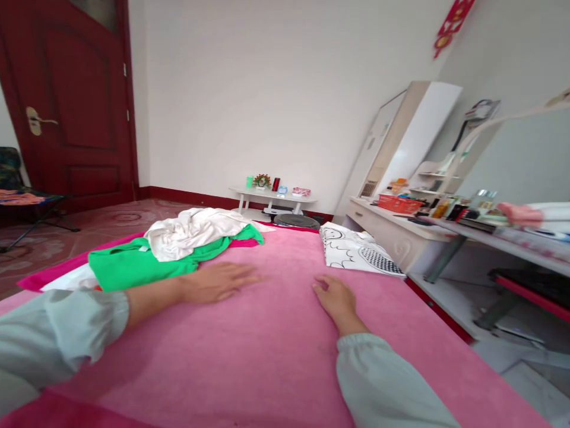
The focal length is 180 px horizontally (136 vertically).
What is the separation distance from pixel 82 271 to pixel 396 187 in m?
1.814

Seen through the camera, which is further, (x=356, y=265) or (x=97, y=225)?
(x=97, y=225)

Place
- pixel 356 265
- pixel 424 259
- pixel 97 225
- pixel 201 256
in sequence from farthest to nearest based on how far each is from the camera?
pixel 97 225 > pixel 424 259 > pixel 356 265 > pixel 201 256

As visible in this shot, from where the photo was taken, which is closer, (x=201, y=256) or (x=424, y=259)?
(x=201, y=256)

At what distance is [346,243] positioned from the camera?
26.78 inches

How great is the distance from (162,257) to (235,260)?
18.4 cm

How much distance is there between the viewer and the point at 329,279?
1.492 ft

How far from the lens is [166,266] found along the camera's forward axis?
1.236ft

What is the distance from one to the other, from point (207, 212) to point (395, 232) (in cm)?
85.1

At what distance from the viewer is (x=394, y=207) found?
3.778ft

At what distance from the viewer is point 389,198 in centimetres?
123.6

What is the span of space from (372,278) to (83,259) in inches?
28.34

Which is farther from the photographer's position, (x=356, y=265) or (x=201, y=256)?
(x=356, y=265)

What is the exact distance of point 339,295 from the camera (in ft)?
1.244

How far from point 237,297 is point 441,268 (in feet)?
2.475

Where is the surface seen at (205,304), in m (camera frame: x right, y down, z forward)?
(-0.150, 0.223, 0.330)

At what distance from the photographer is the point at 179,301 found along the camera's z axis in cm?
28.4

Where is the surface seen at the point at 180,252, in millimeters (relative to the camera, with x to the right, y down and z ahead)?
(-253, 125, 420)

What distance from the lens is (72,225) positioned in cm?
158.2

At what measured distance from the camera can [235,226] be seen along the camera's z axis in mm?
646

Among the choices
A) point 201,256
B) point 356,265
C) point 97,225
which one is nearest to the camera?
point 201,256

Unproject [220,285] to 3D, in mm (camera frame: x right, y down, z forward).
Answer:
(-122, 178, 334)

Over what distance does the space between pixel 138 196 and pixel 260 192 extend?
207.2 centimetres
